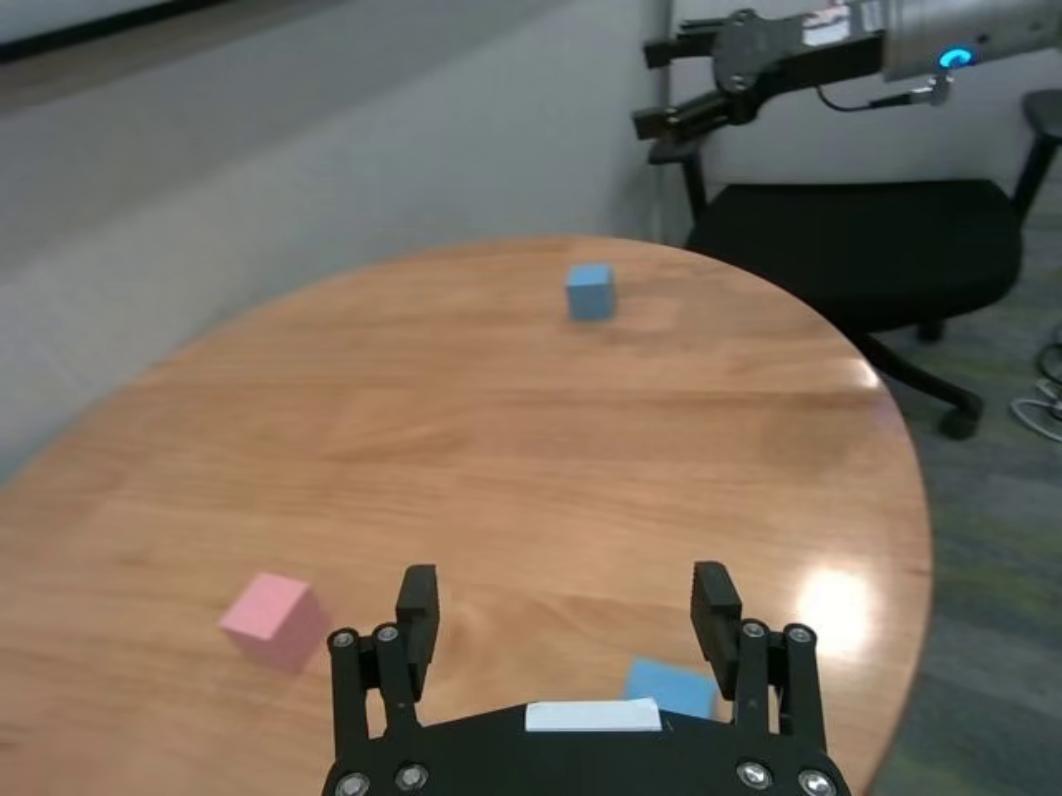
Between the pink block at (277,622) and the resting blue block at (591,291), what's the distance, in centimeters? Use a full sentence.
The real-world distance between the pink block at (277,622) and the resting blue block at (591,291) is approximately 29.7 cm.
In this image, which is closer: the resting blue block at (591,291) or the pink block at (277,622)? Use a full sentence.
From the camera's viewpoint, the closer of the resting blue block at (591,291) and the pink block at (277,622) is the pink block.
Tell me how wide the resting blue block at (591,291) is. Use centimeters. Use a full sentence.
The resting blue block at (591,291) has a width of 3.2 cm.
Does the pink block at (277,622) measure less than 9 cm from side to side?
yes
